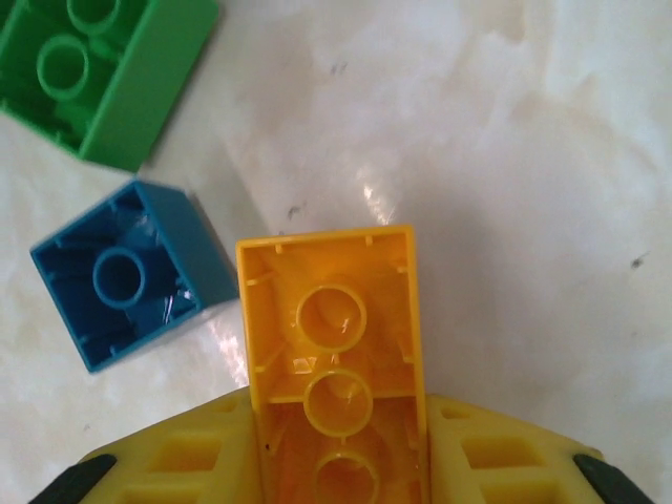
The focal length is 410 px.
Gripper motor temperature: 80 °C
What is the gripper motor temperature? 80 °C
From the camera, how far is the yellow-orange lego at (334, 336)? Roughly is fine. Approximately 8 centimetres.
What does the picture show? Yellow gripper fingers are around a yellow-orange toy brick, with a blue brick and a green brick nearby on a pale, glossy surface.
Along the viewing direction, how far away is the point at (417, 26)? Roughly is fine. Approximately 10 centimetres.
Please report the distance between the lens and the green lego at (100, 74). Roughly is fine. Approximately 9 centimetres.
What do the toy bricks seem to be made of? Shiny plastic
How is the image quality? The picture is a little soft and grainy, with bright reflections on the glossy surface.
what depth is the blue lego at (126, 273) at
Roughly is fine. Approximately 10 centimetres.
